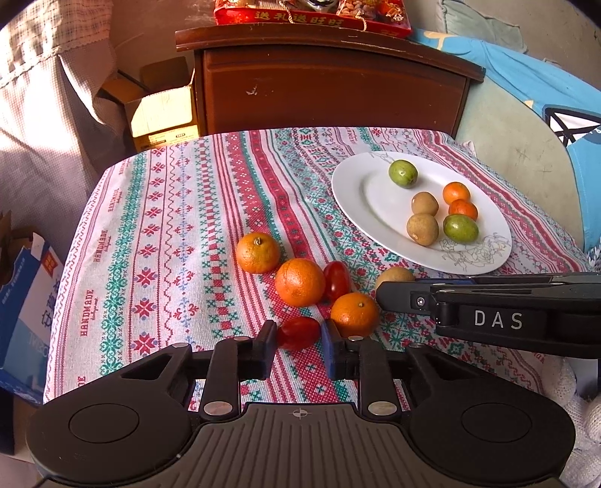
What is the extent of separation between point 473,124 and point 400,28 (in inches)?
10.18

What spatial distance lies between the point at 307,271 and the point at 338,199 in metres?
0.101

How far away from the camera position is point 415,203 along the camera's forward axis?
0.246 m

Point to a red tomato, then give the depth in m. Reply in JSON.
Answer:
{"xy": [298, 332], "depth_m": 0.156}

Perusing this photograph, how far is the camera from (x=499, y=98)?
0.329 meters

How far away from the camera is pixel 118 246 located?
21.0 centimetres

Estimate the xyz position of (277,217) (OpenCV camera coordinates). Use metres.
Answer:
(-0.022, -0.037, 0.247)

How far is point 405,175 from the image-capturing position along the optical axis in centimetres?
27.5

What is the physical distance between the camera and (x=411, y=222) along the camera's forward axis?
0.220 m

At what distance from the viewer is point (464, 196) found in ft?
0.856

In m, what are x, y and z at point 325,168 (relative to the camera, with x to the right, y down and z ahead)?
(0.027, -0.102, 0.304)

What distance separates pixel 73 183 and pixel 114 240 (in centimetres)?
27.4

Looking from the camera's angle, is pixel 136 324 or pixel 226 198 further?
pixel 226 198

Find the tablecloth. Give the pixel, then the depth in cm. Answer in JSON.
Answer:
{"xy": [158, 225], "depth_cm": 23.1}

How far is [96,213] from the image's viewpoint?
234 mm

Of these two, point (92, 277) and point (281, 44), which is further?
point (281, 44)

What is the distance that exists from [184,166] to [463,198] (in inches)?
12.52

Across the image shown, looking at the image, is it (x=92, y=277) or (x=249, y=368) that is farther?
(x=92, y=277)

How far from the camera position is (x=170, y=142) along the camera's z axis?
45.6 cm
